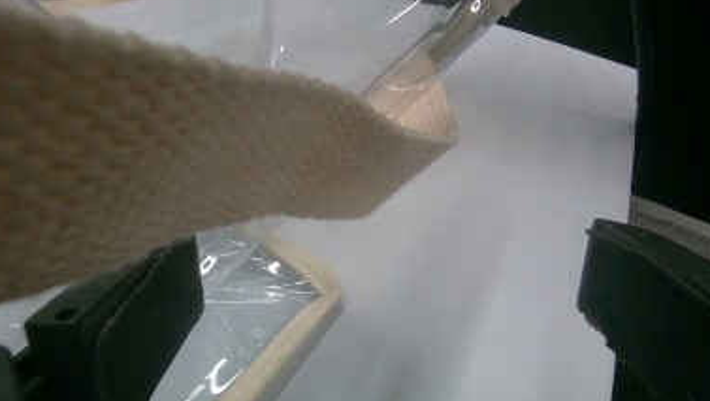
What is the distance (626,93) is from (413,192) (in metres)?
0.353

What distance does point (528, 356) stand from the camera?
0.588 feet

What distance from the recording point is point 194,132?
45mm

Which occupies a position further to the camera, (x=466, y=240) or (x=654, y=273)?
(x=466, y=240)

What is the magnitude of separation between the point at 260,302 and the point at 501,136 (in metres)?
0.244

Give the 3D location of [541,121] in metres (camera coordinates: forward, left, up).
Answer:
(0.366, -0.166, 0.070)

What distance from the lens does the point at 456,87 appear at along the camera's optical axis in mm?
388

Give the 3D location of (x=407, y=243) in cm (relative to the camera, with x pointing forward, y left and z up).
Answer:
(22.1, -2.8, -2.3)

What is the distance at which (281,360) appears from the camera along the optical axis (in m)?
0.147

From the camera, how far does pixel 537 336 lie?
0.189 metres

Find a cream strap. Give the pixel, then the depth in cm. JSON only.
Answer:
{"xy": [138, 145], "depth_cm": 3.9}

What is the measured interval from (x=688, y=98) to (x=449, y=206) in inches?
50.39

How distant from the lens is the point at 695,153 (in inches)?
50.01

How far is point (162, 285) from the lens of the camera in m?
0.072

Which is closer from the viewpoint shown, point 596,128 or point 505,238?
point 505,238

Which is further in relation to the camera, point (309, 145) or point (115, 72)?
point (309, 145)

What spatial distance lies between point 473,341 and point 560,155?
0.206 meters

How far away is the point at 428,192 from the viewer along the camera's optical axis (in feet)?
0.846
